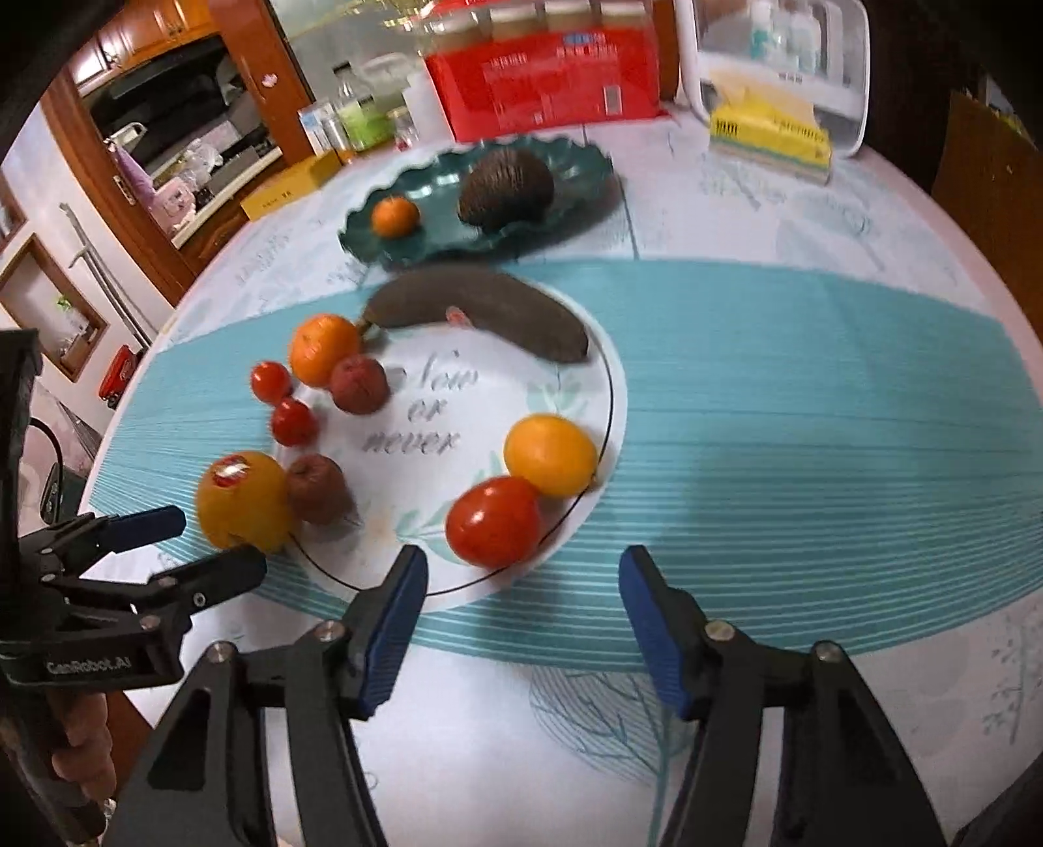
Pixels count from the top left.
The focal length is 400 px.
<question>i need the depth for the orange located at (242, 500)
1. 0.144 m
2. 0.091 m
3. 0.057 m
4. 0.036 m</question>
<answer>1</answer>
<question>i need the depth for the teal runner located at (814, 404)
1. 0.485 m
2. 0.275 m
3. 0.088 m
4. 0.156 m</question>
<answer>4</answer>
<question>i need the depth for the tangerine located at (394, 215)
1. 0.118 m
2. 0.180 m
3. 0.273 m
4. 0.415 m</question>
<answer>3</answer>
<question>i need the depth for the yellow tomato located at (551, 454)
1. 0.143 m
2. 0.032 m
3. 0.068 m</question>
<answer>1</answer>
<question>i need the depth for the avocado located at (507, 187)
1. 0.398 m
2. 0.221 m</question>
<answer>2</answer>
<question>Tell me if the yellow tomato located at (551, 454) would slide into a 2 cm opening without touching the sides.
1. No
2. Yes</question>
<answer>1</answer>
